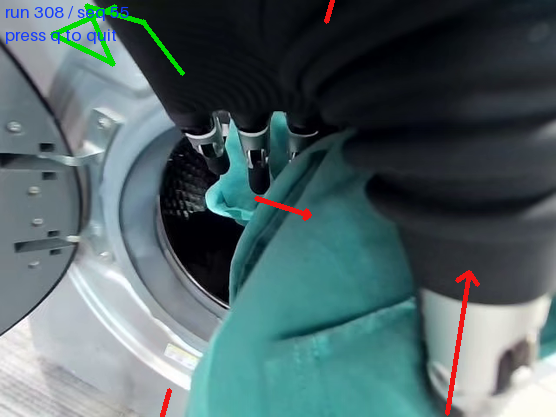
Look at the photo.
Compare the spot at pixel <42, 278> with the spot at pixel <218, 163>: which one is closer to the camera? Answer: the spot at pixel <218, 163>
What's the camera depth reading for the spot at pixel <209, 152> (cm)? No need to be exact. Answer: 15 cm
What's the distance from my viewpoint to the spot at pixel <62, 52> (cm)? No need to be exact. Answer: 21 cm
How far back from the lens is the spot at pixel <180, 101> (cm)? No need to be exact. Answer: 9 cm
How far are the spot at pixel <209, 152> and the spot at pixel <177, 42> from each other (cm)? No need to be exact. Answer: 8 cm
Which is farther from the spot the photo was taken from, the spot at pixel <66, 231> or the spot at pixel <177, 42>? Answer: the spot at pixel <66, 231>
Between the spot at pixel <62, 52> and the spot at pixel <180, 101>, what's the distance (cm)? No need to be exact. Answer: 21 cm
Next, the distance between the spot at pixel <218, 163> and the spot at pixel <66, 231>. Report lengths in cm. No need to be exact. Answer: 19 cm
